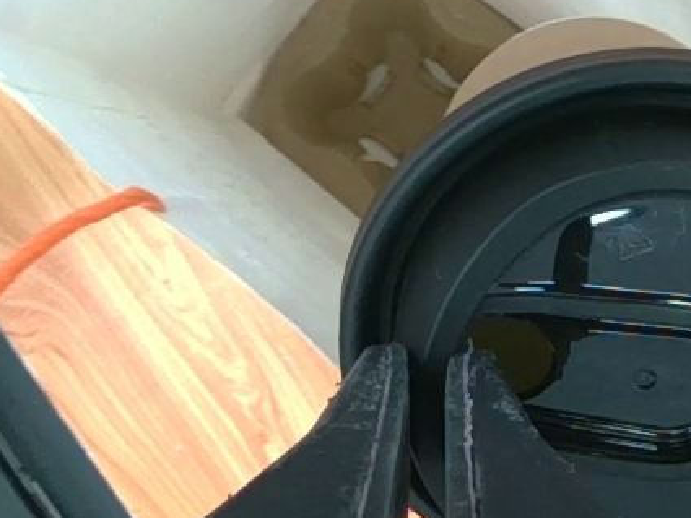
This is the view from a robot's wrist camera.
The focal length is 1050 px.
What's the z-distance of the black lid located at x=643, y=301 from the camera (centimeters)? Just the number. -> 14.3
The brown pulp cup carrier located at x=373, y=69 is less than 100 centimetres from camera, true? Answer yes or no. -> yes
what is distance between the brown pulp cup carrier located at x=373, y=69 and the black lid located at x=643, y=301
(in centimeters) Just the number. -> 36.2
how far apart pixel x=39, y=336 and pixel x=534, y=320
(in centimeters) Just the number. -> 41.5
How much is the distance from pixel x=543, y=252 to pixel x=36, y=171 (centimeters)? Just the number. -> 42.4
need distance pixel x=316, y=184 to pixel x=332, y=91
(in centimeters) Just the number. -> 5.2
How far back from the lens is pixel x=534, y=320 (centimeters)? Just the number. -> 14.8
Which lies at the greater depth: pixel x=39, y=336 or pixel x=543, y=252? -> pixel x=39, y=336
